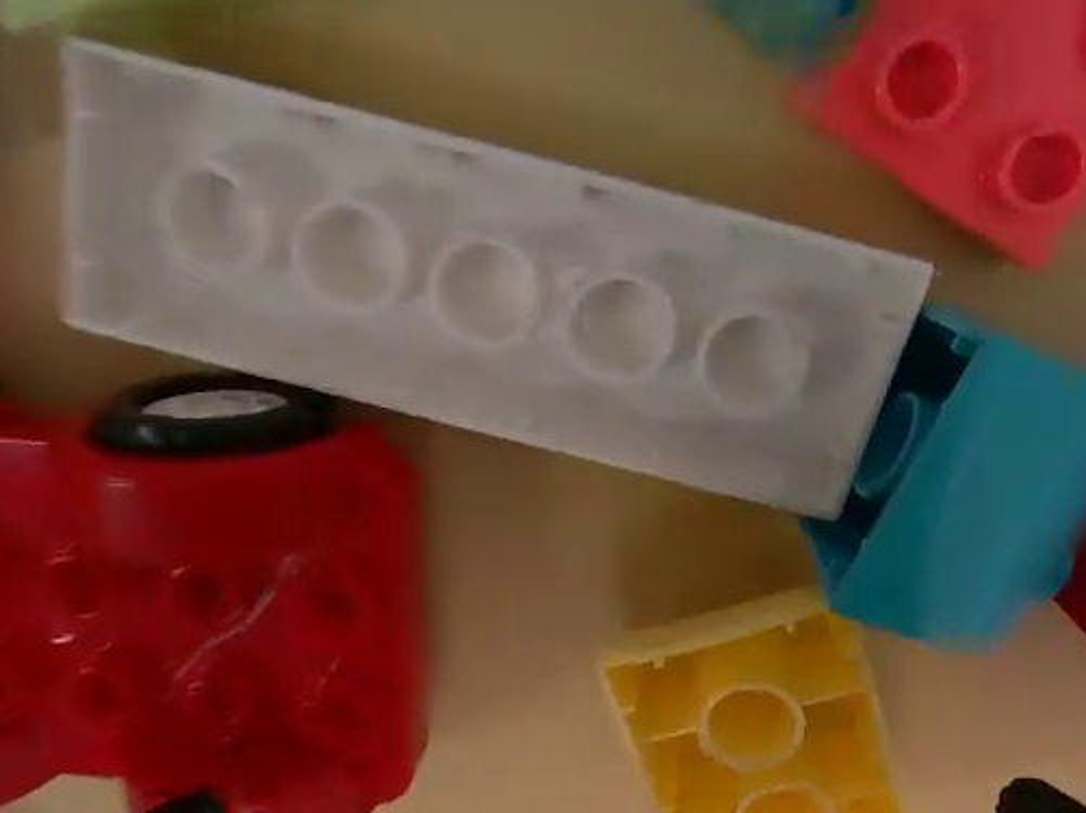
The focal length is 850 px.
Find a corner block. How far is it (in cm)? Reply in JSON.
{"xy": [1002, 486], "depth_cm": 8.7}
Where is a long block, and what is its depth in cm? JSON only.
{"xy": [484, 302], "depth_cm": 10.1}
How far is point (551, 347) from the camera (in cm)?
10.2
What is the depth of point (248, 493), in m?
0.098
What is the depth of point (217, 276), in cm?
10.1
